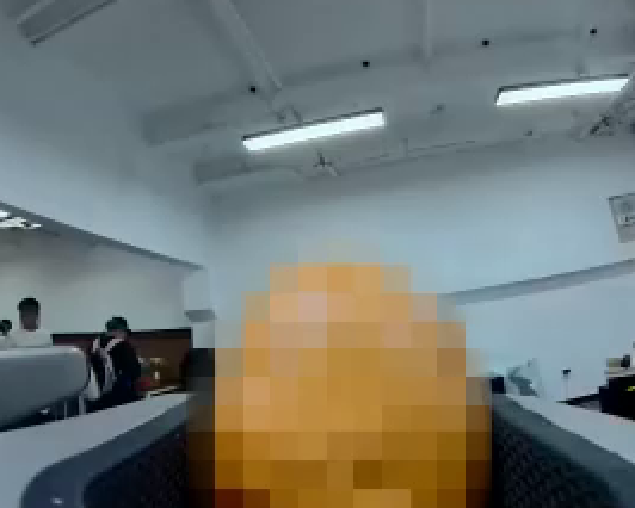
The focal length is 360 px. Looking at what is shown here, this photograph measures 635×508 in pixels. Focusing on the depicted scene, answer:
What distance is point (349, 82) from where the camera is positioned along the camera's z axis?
11.030ft

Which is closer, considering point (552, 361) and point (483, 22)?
point (483, 22)

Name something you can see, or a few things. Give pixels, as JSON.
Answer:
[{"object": "food", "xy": [349, 389]}]

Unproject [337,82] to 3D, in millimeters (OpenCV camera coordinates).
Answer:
(187, -1707, 3360)

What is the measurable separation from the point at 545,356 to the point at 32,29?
5950 millimetres

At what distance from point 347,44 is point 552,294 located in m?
3.563

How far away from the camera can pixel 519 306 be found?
3870 mm

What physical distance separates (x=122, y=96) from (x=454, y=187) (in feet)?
12.899

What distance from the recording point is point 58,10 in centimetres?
212.0

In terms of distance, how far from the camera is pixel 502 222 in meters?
4.032

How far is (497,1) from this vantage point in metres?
2.397

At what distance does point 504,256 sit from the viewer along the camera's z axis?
13.027ft

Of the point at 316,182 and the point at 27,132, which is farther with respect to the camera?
the point at 316,182

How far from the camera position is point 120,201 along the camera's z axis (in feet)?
11.026

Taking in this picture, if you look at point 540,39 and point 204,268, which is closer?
point 540,39

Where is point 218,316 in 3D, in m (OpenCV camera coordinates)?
(-1.325, 0.836, 4.792)

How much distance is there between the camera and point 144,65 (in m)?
2.963

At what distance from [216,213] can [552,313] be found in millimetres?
4582
